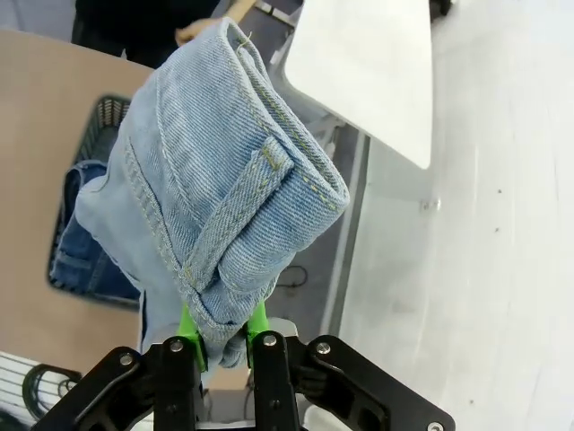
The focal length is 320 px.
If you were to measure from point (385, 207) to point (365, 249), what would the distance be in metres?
0.26

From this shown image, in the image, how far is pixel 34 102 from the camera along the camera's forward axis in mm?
436

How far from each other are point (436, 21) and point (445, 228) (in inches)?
56.81

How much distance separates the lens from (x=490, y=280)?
1.15 meters

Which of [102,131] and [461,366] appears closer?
[102,131]

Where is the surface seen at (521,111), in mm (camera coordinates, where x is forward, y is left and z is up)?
(1162, -1075, 511)

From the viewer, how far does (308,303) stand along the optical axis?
180.1cm

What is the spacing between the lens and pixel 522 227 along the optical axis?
1.08 meters

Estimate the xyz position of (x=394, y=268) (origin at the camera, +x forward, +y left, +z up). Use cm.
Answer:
(161.5, -54.9, -23.4)

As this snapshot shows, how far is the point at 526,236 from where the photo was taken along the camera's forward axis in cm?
105.5

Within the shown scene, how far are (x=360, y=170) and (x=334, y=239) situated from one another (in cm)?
47.0

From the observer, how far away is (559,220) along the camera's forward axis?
944 millimetres

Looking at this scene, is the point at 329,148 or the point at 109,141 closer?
the point at 109,141

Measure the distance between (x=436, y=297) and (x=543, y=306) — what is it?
51.7 centimetres

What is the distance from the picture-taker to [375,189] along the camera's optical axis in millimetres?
1900

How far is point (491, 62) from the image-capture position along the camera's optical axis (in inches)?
52.74

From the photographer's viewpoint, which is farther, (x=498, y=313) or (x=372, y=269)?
(x=372, y=269)
